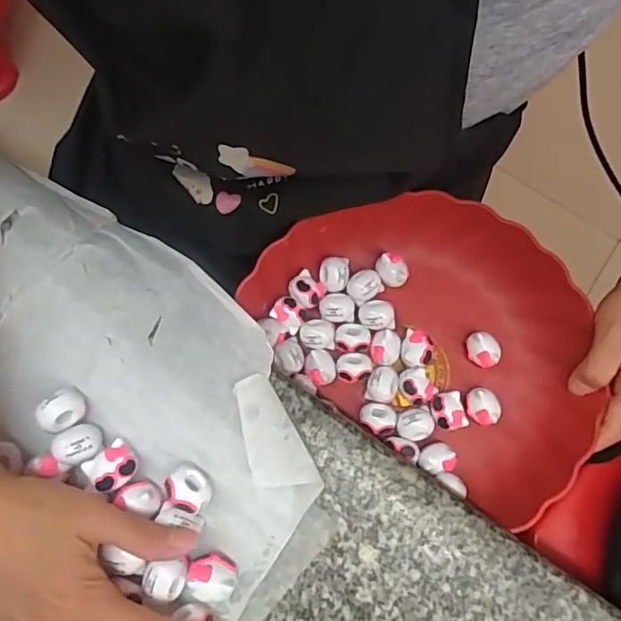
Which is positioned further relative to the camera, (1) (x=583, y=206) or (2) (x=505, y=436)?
(1) (x=583, y=206)

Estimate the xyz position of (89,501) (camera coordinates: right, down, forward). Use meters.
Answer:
(-0.106, 0.092, 0.254)

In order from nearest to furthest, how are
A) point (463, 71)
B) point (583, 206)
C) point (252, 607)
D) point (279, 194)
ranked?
point (463, 71)
point (252, 607)
point (279, 194)
point (583, 206)

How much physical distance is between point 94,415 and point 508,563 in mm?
248

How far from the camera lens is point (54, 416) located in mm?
288

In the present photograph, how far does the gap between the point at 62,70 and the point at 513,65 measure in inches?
53.62

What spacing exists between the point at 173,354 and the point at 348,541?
0.146m

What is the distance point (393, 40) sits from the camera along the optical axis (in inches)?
8.52

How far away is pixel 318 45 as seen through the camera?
223mm

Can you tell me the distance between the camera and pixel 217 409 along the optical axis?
0.305 m

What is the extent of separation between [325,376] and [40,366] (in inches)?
7.27

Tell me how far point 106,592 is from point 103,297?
160 millimetres

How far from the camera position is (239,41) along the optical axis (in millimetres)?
223

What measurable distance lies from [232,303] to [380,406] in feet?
0.437

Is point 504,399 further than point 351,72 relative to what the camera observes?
Yes

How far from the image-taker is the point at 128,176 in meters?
0.418

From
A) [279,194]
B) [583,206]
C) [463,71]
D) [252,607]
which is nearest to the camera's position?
[463,71]

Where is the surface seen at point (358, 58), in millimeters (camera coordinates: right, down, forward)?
(20, -107, 224)

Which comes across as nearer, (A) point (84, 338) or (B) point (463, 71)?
(B) point (463, 71)

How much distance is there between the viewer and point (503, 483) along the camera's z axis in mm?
358

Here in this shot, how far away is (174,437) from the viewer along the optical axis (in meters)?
0.302

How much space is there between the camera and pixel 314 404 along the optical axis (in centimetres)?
30.9

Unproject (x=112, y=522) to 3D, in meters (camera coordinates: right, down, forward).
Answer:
(-0.095, 0.102, 0.254)
